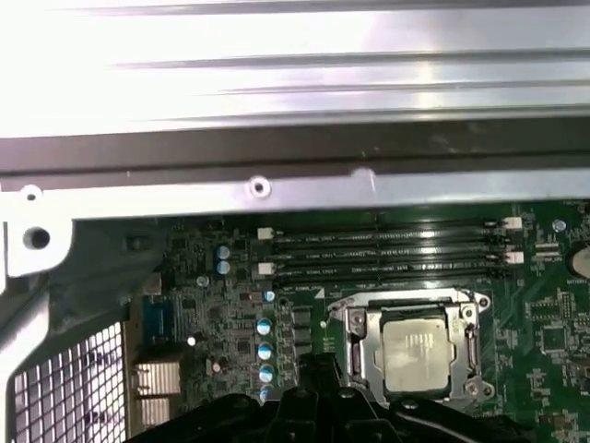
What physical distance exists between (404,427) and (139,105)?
0.247 metres

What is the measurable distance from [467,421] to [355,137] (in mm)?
82

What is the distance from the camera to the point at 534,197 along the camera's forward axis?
81 millimetres

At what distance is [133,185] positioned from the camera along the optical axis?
0.079 metres

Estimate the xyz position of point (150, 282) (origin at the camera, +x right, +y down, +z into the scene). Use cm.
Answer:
(-7.9, 3.2, 20.2)

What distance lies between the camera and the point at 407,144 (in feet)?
0.261

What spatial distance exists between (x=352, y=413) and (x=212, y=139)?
81 mm

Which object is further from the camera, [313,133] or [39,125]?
[39,125]

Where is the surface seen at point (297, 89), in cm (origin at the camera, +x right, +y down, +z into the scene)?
(0.3, -9.6, 25.6)

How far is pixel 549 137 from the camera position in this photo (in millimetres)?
80

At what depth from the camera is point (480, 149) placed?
0.079 meters

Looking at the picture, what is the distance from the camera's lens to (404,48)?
0.257 meters

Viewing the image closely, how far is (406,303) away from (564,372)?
4.43 inches

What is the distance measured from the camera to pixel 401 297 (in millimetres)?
227

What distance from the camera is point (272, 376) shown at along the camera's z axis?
219 millimetres

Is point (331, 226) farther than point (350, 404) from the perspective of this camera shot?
Yes

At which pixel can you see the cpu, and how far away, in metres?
(419, 354), 0.220 metres

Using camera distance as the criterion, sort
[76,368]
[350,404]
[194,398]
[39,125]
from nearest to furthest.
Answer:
[350,404]
[76,368]
[194,398]
[39,125]
